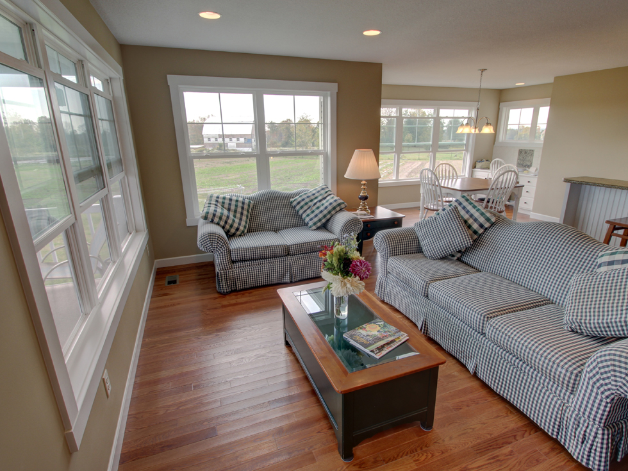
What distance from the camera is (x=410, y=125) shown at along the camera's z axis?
670cm

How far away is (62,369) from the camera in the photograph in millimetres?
1154

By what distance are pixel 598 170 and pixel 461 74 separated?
2.53 m

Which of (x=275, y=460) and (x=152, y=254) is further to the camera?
(x=152, y=254)

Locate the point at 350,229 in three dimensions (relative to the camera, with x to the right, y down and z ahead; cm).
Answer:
(40, -6, 364)

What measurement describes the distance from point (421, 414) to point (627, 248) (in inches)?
59.8

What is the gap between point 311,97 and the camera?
13.9 feet

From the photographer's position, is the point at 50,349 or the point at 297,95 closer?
the point at 50,349

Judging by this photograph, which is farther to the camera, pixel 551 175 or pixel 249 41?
pixel 551 175

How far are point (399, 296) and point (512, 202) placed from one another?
3.48m

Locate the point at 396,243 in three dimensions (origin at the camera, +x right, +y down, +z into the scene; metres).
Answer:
(0.73, 0.07, 3.00)

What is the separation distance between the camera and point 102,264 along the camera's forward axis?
7.83 ft

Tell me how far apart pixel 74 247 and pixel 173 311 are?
1.44 m

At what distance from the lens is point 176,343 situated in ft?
8.42

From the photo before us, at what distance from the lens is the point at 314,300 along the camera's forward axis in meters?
2.33

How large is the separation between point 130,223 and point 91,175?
1.31 m

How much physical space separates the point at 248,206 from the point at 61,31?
7.44 ft

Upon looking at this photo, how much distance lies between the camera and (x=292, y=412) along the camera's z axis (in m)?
1.93

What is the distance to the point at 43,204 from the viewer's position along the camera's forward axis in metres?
1.43

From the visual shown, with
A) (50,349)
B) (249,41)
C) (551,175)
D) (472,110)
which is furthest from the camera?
(472,110)

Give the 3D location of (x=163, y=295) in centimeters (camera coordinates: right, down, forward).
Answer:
(-150, 60, 333)

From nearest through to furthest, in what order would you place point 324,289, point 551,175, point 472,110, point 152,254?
point 324,289, point 152,254, point 551,175, point 472,110

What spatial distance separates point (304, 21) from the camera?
269 centimetres
